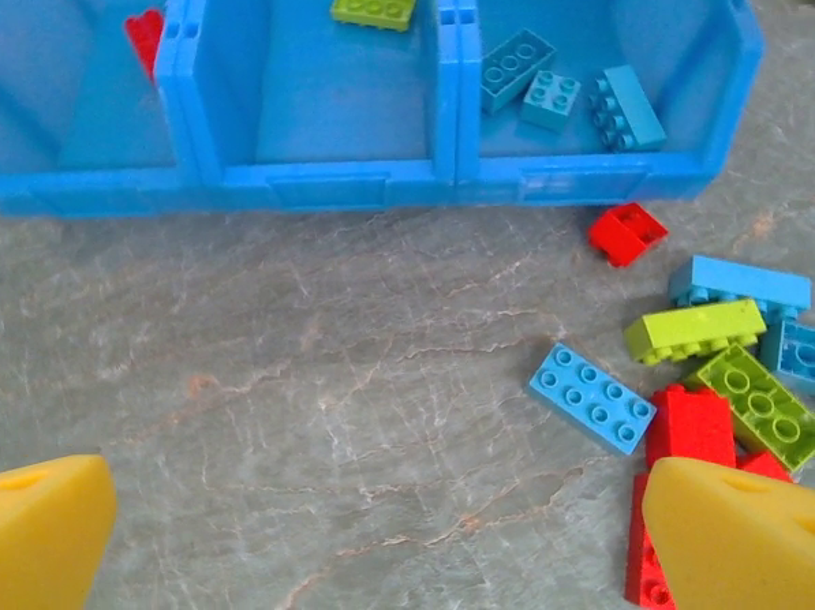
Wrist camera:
> To stop the lime lego near 374,6 from being pushed sideways into the single red lego near 627,232, which side of the lime lego near 374,6 should a stopper go on, right or left, as the camera sees it?
right
> Cropping in from just one edge, from which edge, top or bottom, would the single red lego near 627,232 survive longer than the lime lego near 374,6?
top
> Were the lime lego near 374,6 and the single red lego near 627,232 swapped, would the camera then see the single red lego near 627,232 to the left or right of the lime lego near 374,6?
left
